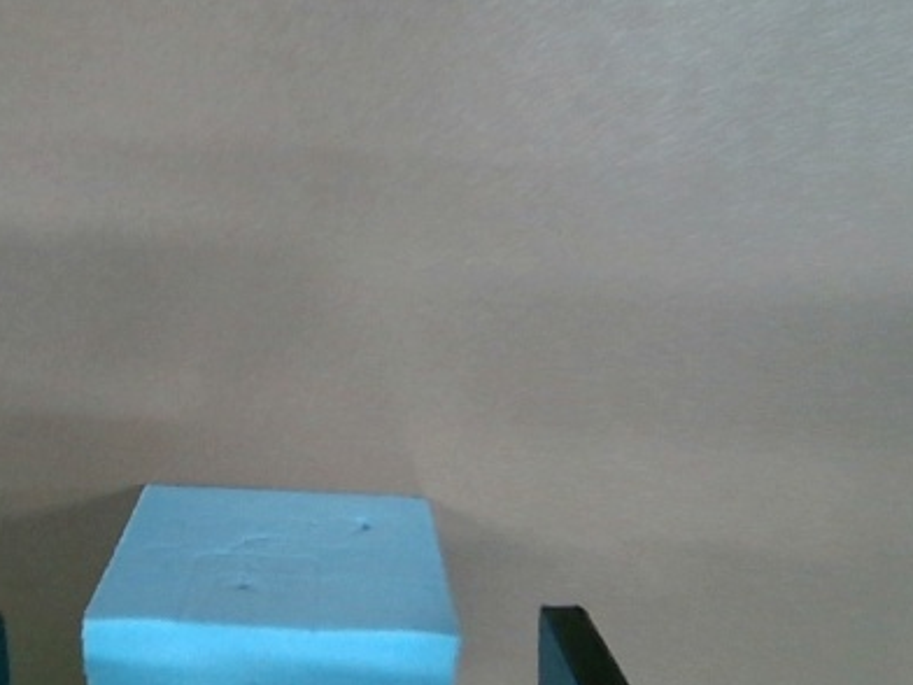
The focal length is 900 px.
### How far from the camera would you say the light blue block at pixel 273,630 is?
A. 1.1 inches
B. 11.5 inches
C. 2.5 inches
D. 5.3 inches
D.

